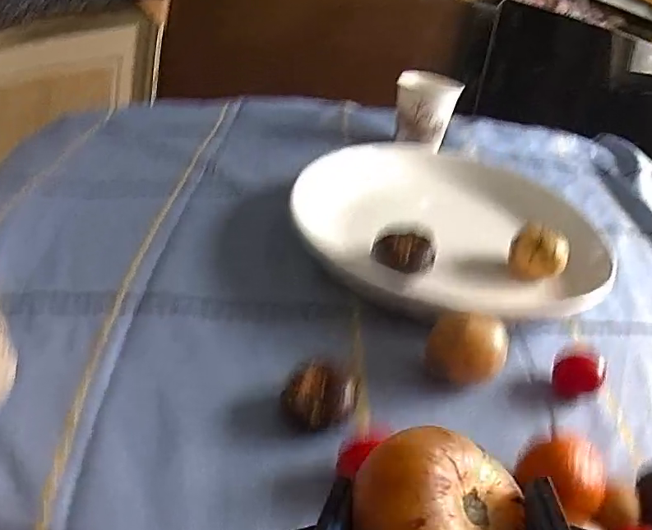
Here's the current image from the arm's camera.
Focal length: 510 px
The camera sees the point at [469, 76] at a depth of 133.4cm.
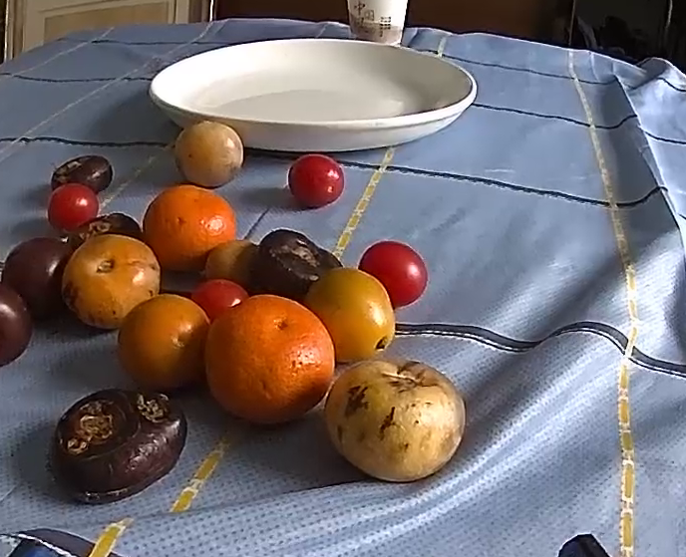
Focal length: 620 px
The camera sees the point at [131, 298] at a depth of 25.5cm.
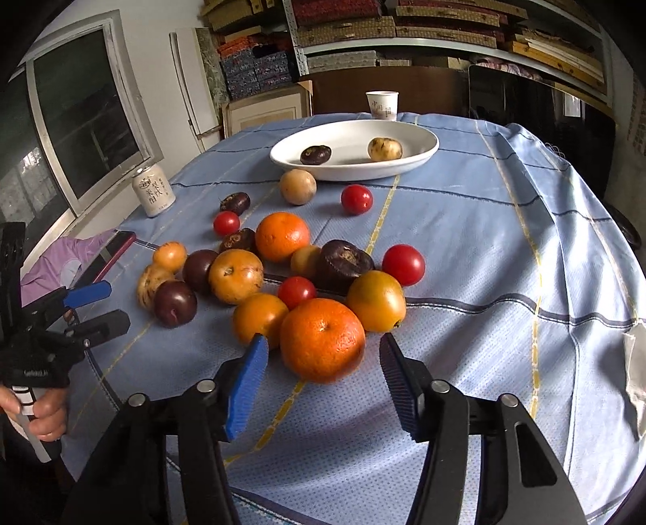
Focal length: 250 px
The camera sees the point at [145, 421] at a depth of 5.2cm.
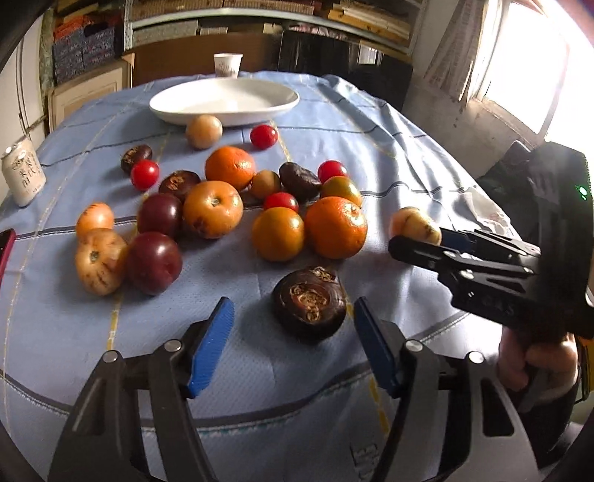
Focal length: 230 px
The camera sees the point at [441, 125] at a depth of 117.9cm.
